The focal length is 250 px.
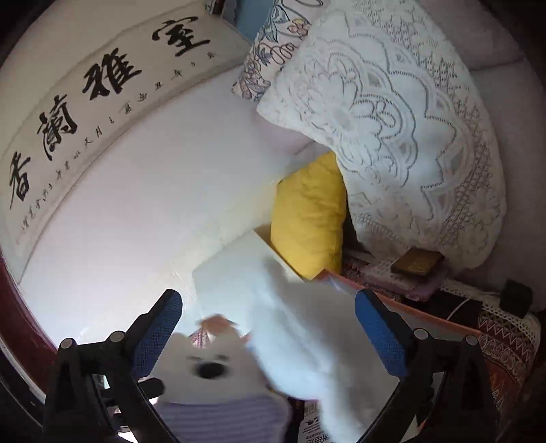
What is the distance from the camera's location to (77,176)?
669 mm

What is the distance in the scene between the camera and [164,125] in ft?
2.470

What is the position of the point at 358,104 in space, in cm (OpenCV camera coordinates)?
(14.8, -22.9, 33.5)

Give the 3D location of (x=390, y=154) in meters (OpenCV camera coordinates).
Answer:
(0.207, -0.144, 0.351)

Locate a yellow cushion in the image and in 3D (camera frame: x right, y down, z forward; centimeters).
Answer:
[309, 215], at (9.9, -6.0, 61.8)

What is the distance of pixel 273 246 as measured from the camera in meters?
0.843

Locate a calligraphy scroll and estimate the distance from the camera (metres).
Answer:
(102, 89), 0.647 metres

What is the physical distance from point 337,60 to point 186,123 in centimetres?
65.9

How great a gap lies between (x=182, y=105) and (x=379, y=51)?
778mm

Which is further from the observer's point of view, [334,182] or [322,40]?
[334,182]

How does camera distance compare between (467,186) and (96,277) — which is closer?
(467,186)

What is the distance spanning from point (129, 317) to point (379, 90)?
1.042 m

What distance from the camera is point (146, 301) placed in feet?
2.582

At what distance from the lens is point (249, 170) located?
84.5cm

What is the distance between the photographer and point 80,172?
671 millimetres

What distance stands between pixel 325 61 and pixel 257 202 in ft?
1.941

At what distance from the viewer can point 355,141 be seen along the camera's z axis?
404 mm

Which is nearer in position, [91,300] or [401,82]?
[401,82]

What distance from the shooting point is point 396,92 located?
26.0 cm

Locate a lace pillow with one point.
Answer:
(403, 136)
